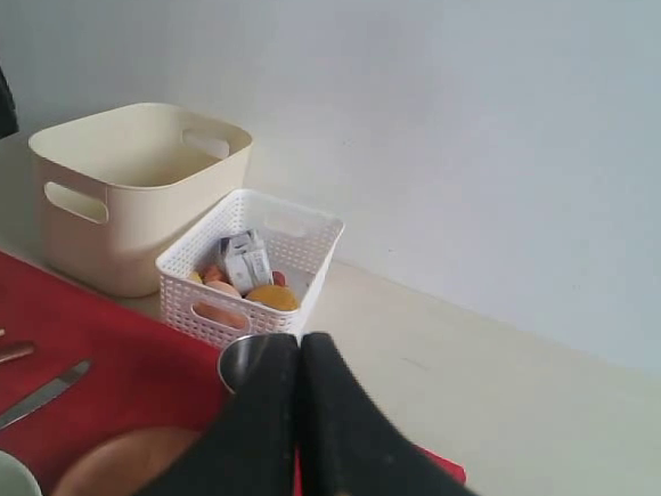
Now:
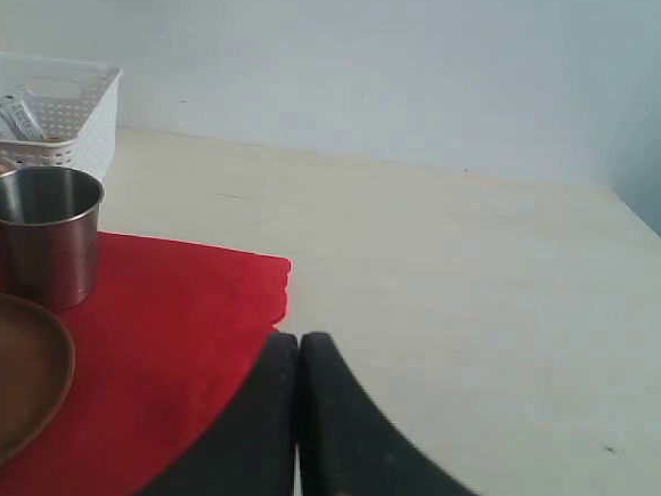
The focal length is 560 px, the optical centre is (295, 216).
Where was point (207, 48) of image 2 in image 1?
[425, 213]
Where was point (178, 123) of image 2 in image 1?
[382, 267]
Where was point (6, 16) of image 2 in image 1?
[262, 156]
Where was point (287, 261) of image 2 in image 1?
[462, 470]
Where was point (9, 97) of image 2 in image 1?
[251, 234]
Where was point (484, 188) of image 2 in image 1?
out of view
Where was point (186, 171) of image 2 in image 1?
[380, 324]
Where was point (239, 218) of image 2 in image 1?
[423, 394]
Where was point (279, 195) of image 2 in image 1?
[466, 374]
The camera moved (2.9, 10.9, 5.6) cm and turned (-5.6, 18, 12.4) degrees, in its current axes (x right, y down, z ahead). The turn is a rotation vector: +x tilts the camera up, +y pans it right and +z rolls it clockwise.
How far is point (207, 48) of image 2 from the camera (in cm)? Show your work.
In image 1: (425, 213)
Lens distortion: small
Without the rotation = (425, 213) rotated by (5.6, -18, -12.4) degrees = (239, 150)
Shift in y = 150 - 48 = 102 px
Pixels from centre = 150 - 216 = -66 px
Depth = (focal length * move down - pixels from centre * move ahead) / shift = (560 * 10.9 - (-66) * 5.6) / 102 = (6104 - (-369.6)) / 102 = 6473.6 / 102 = 63.5 cm
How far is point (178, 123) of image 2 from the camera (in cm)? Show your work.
In image 1: (382, 267)
Lens distortion: small
Without the rotation = (382, 267) rotated by (5.6, -18, -12.4) degrees = (209, 211)
Shift in y = 211 - 123 = 88 px
Pixels from centre = 211 - 216 = -5 px
Depth = (focal length * move down - pixels from centre * move ahead) / shift = (560 * 10.9 - (-5) * 5.6) / 88 = (6104 - (-28)) / 88 = 6132 / 88 = 69.7 cm
